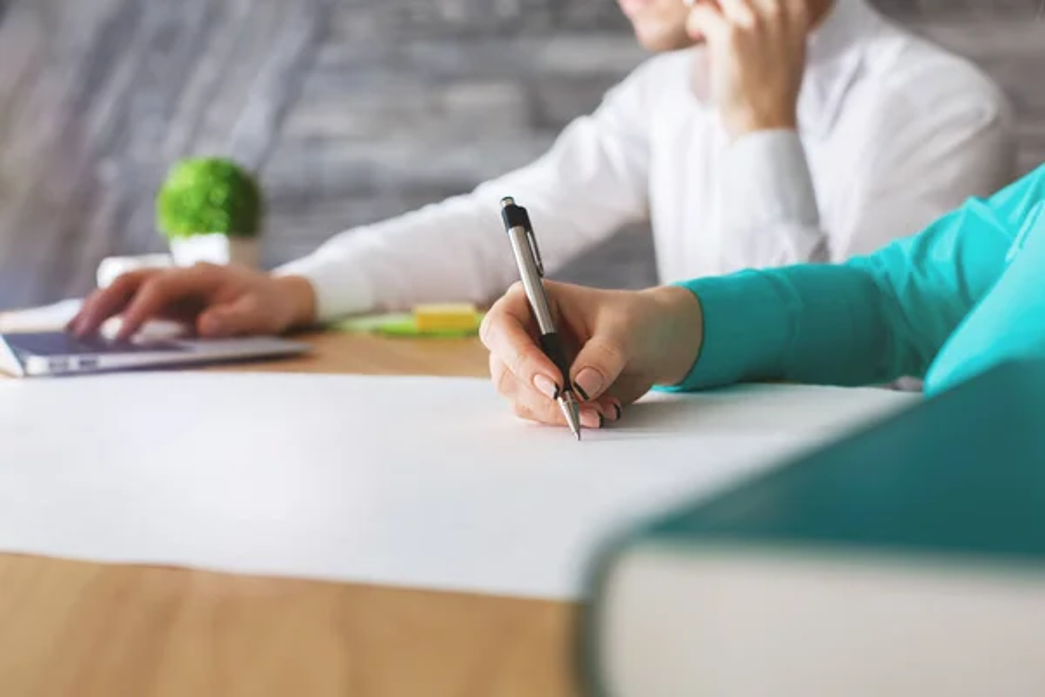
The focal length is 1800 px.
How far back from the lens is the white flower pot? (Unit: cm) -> 160
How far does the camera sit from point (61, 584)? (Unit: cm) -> 78
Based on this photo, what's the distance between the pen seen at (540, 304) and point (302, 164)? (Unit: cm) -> 105
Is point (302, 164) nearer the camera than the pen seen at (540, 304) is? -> No.
